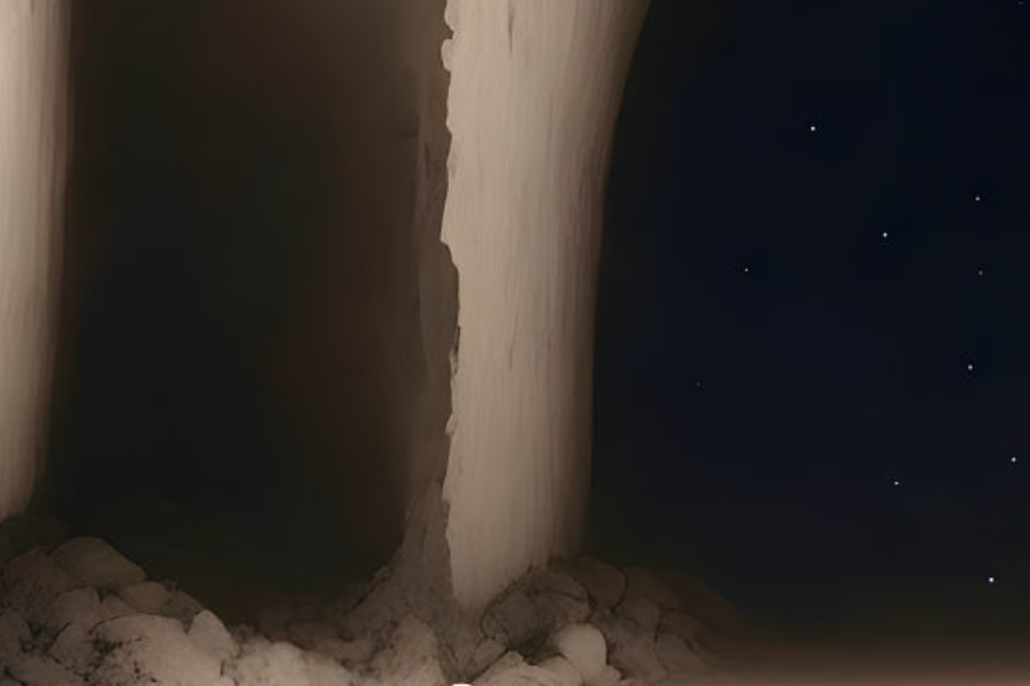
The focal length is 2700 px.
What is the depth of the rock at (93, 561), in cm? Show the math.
Edge pixels: (61, 542), (130, 588)
Physical size ≈ 19.4 cm
Size in the image = √((130 − 61)² + (588 − 542)²) = 83 px
Distance from the camera = focal length × physical size / size in the image = 2700 × 19.4 / 83 = 631.1 cm
